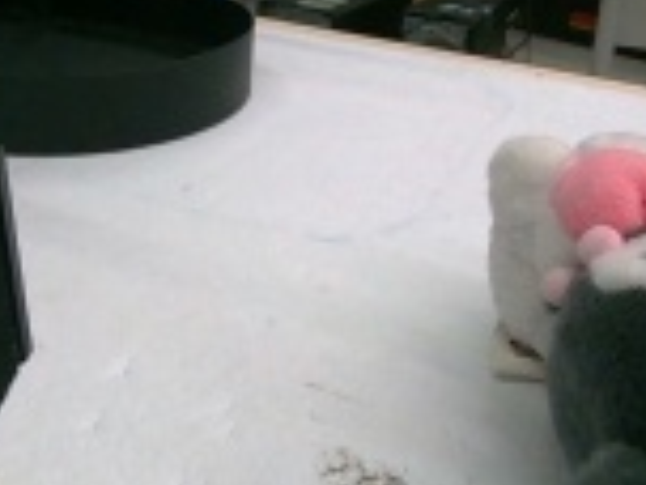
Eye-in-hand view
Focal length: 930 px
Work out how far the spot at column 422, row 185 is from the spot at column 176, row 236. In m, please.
about 0.090 m

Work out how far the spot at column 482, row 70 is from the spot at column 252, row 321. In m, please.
about 0.242 m

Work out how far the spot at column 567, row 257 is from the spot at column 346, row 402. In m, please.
about 0.059 m

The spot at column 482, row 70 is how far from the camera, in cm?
about 43.8 cm

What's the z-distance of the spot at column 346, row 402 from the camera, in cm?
about 21.4 cm

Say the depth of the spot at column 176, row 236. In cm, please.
about 28.0 cm

